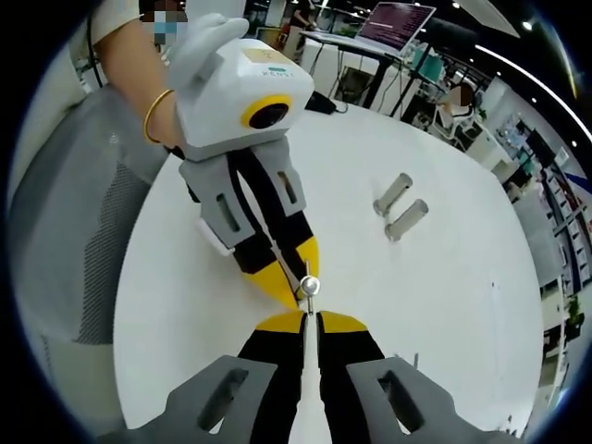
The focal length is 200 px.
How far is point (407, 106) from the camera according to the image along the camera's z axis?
61.84 inches

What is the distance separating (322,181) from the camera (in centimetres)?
25.9

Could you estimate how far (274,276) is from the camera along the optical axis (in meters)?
0.127

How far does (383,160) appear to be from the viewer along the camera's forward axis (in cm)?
32.4

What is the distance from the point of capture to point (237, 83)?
61 millimetres

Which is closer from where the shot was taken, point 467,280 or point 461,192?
point 467,280

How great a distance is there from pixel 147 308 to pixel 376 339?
0.230m

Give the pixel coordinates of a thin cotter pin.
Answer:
(311, 303)

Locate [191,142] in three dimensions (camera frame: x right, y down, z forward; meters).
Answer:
(-0.060, -0.044, 0.084)

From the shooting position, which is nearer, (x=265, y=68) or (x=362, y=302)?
(x=265, y=68)

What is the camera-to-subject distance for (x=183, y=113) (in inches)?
2.97

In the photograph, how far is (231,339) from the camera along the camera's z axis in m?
0.142

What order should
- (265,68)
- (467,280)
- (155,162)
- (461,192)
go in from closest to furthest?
(265,68) → (155,162) → (467,280) → (461,192)

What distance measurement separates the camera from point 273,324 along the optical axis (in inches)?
3.54

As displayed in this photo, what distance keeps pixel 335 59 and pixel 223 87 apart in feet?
6.448

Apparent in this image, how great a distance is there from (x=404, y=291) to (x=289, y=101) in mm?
220

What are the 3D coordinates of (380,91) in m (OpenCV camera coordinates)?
(0.731, -1.320, 1.485)

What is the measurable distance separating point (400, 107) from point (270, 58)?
7.031 feet
